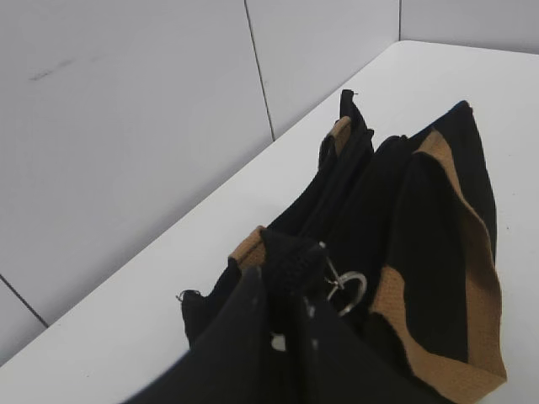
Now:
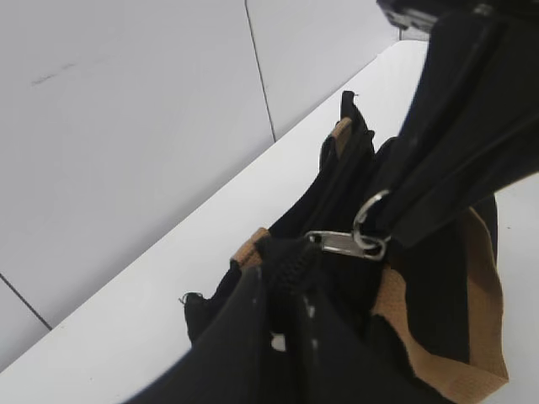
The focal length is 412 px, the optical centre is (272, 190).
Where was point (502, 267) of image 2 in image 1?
[500, 266]
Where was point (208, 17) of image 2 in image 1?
[207, 15]
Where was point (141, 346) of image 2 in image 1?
[138, 344]
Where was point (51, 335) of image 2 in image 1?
[48, 332]
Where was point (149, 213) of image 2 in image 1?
[147, 211]
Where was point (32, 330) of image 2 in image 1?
[29, 327]
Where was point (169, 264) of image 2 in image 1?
[167, 263]
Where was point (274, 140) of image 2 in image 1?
[273, 139]
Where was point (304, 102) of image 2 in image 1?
[303, 101]
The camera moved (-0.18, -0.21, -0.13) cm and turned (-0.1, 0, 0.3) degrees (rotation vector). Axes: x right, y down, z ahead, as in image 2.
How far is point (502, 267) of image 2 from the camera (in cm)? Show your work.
Same point in image 1: (500, 266)
Lens distortion: small
Without the rotation = (500, 266) rotated by (0.1, 0, -0.3) degrees = (500, 264)
Parallax in y = 264 - 267 = -3 px, too small to triangulate
Estimated depth ≈ 38.1 cm
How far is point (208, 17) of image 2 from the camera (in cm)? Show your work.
Same point in image 1: (207, 15)
Lens distortion: small
Without the rotation = (207, 15) rotated by (0.1, 0, -0.3) degrees = (206, 14)
Parallax in y = 14 - 17 = -3 px, too small to triangulate
Estimated depth ≈ 48.1 cm
